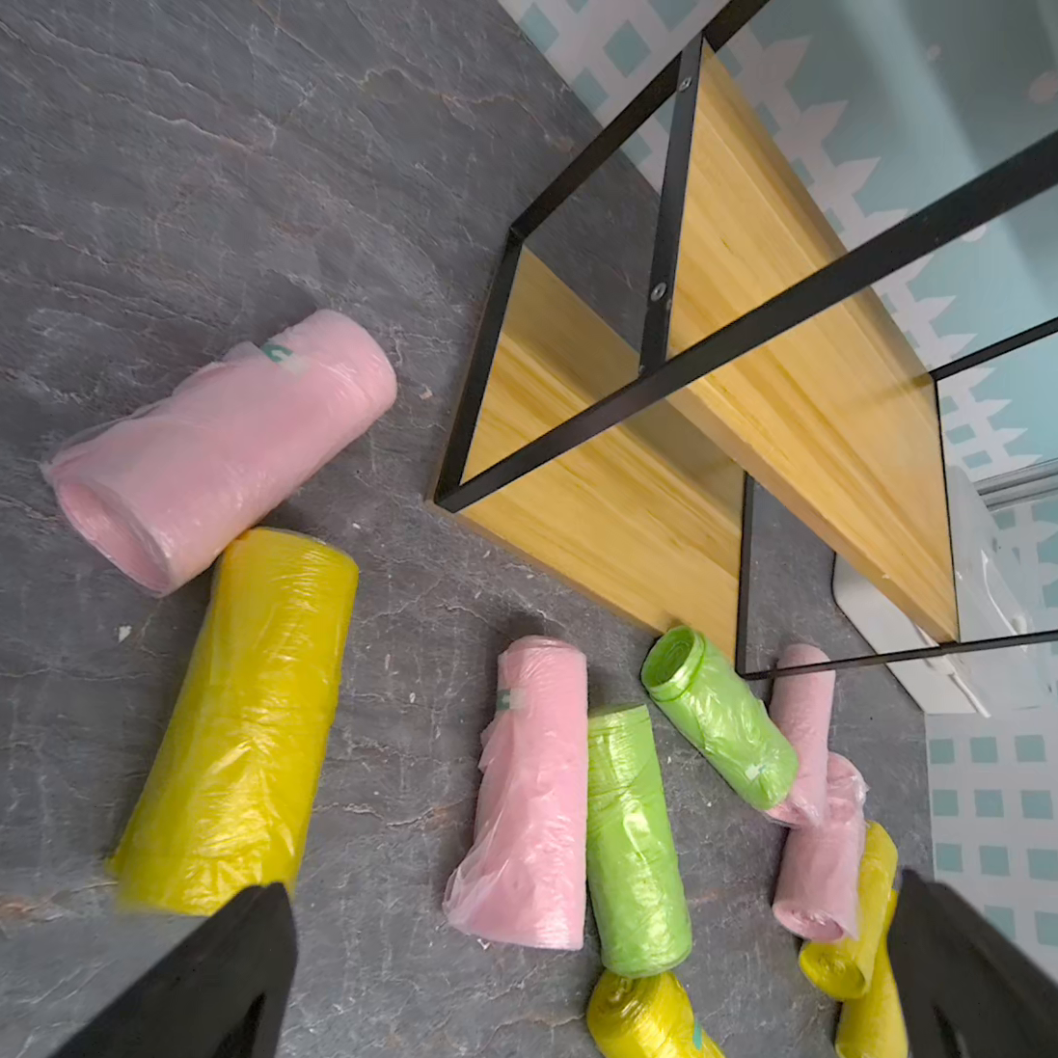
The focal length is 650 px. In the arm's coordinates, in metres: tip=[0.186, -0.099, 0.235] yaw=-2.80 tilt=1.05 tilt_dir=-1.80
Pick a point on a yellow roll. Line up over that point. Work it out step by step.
Yellow roll: pixel (218, 826)
Spot straight below the gripper: (215, 864)
Error right in the picture ~ -0.001 m
Error up in the picture ~ 0.011 m
Picture right, in the arm's axes = (cos(yaw), sin(yaw)) = (cos(-2.80), sin(-2.80)) = (-0.942, -0.335)
Picture up, in the arm's axes = (-sin(yaw), cos(yaw)) = (0.335, -0.942)
Move = error right * picture right + error up * picture up = -0.001 * (-0.942, -0.335) + 0.011 * (0.335, -0.942) = (0.005, -0.010) m
Goal = tip + move = (0.186, -0.099) + (0.005, -0.010) = (0.191, -0.109) m
Distance to move = sqrt(0.005**2 + (-0.010)**2) = 0.011 m
Already lined up (within 0.02 m)? 0.011 < 0.02, so yes
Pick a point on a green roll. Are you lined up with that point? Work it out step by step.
Green roll: pixel (642, 918)
Spot straight below the gripper: (215, 864)
Error right in the picture ~ 0.219 m
Error up in the picture ~ -0.035 m
Picture right, in the arm's axes = (cos(yaw), sin(yaw)) = (cos(-2.80), sin(-2.80)) = (-0.942, -0.335)
Picture up, in the arm's axes = (-sin(yaw), cos(yaw)) = (0.335, -0.942)
Move = error right * picture right + error up * picture up = 0.219 * (-0.942, -0.335) + (-0.035) * (0.335, -0.942) = (-0.218, -0.040) m
Goal = tip + move = (0.186, -0.099) + (-0.218, -0.040) = (-0.032, -0.139) m
Distance to move = sqrt((-0.218)**2 + (-0.040)**2) = 0.222 m
Lined up (within 0.02 m)? 0.222 >= 0.02, so no
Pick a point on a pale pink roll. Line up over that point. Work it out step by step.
Pale pink roll: pixel (185, 472)
Spot straight below the gripper: (215, 864)
Error right in the picture ~ -0.033 m
Error up in the picture ~ 0.124 m
Picture right, in the arm's axes = (cos(yaw), sin(yaw)) = (cos(-2.80), sin(-2.80)) = (-0.942, -0.335)
Picture up, in the arm's axes = (-sin(yaw), cos(yaw)) = (0.335, -0.942)
Move = error right * picture right + error up * picture up = -0.033 * (-0.942, -0.335) + 0.124 * (0.335, -0.942) = (0.073, -0.106) m
Goal = tip + move = (0.186, -0.099) + (0.073, -0.106) = (0.259, -0.205) m
Distance to move = sqrt(0.073**2 + (-0.106)**2) = 0.129 m
Already lined up (within 0.02 m)? 0.129 >= 0.02, so no
